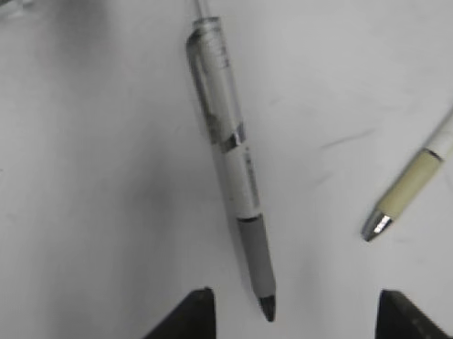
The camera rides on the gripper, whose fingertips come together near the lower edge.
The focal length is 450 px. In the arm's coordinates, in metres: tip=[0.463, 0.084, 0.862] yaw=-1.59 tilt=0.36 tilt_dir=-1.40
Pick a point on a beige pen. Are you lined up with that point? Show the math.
Beige pen: pixel (446, 132)
Spot straight below the gripper: (222, 220)
Offset right in the image ≈ 0.118 m
Offset up in the image ≈ 0.034 m
Image right, in the arm's axes = (cos(yaw), sin(yaw)) = (cos(-1.59), sin(-1.59)) = (-0.019, -1.000)
Image up, in the arm's axes = (-sin(yaw), cos(yaw)) = (1.000, -0.019)
Move = offset right × image right + offset up × image up = 0.118 × (-0.019, -1.000) + 0.034 × (1.000, -0.019) = (0.032, -0.119) m
Target = tip + move = (0.463, 0.084) + (0.032, -0.119) = (0.495, -0.035) m
Distance to move = √(0.032² + (-0.119)²) = 0.123 m
Lined up (within 0.02 m)? 0.123 ≥ 0.02, so no
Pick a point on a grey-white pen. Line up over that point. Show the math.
Grey-white pen: pixel (232, 164)
Spot straight below the gripper: (222, 220)
Offset right in the image ≈ 0.004 m
Offset up in the image ≈ 0.026 m
Image right, in the arm's axes = (cos(yaw), sin(yaw)) = (cos(-1.59), sin(-1.59)) = (-0.019, -1.000)
Image up, in the arm's axes = (-sin(yaw), cos(yaw)) = (1.000, -0.019)
Move = offset right × image right + offset up × image up = 0.004 × (-0.019, -1.000) + 0.026 × (1.000, -0.019) = (0.026, -0.004) m
Target = tip + move = (0.463, 0.084) + (0.026, -0.004) = (0.489, 0.080) m
Distance to move = √(0.026² + (-0.004)²) = 0.026 m
Lined up already (within 0.02 m)? 0.026 ≥ 0.02, so no
